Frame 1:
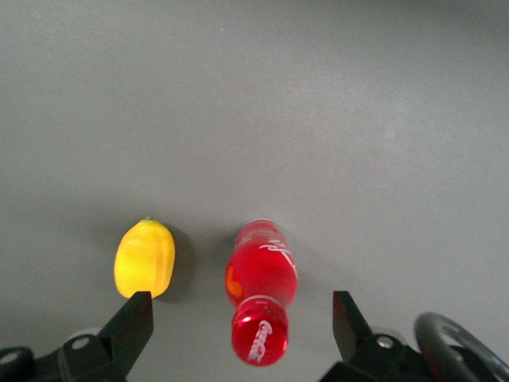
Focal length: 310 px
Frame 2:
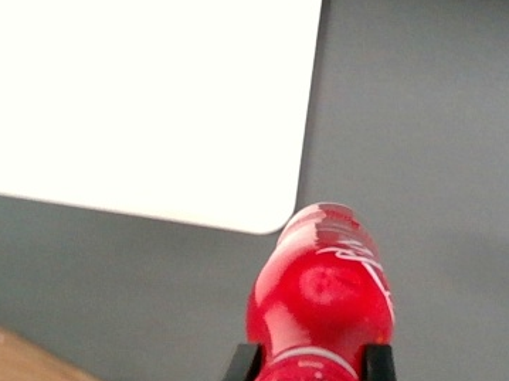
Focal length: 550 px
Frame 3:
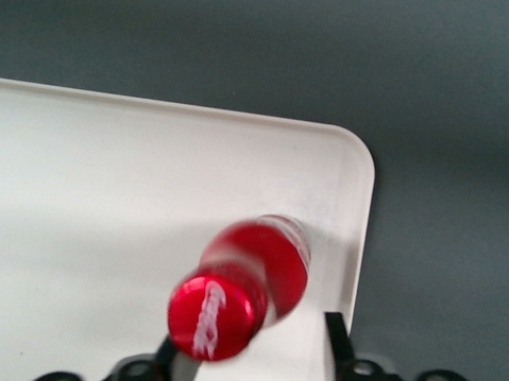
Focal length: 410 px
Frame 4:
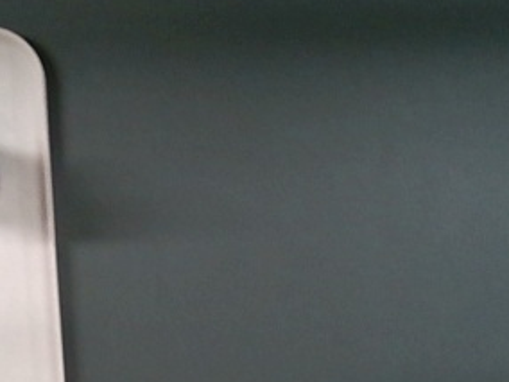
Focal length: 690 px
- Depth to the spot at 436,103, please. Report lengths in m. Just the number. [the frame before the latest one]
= 0.292
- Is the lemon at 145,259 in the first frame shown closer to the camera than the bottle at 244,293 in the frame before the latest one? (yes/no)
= no
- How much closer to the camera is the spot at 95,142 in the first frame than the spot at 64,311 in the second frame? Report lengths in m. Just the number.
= 0.284
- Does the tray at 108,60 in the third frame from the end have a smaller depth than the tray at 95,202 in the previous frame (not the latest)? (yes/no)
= no
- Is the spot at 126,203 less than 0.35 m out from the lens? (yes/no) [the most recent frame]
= no
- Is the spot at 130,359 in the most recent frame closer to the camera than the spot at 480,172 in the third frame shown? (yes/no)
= no
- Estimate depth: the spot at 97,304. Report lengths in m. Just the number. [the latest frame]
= 0.448
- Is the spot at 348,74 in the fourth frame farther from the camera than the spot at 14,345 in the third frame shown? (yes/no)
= yes
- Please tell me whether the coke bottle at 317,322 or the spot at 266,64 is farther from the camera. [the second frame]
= spot at 266,64
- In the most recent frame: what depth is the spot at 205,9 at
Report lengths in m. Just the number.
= 0.455
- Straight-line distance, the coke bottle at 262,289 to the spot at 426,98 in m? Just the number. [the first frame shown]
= 0.265
